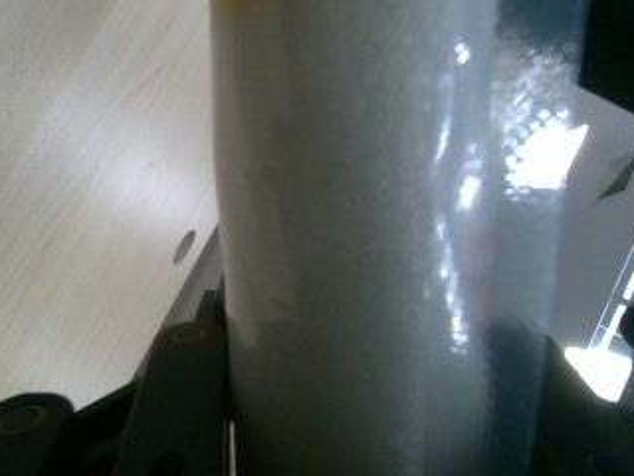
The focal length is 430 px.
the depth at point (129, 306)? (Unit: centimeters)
44.8 cm.
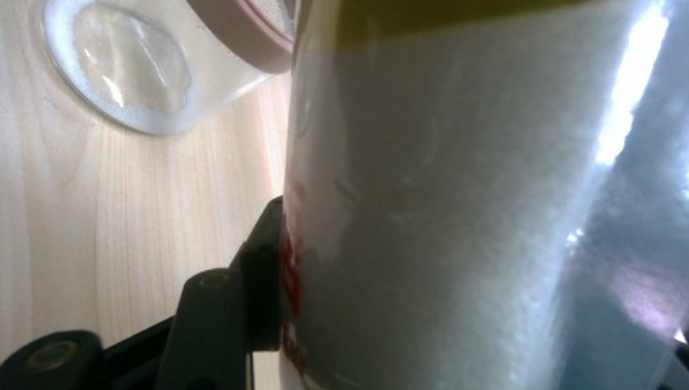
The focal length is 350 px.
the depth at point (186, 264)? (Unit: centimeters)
17.0 cm.
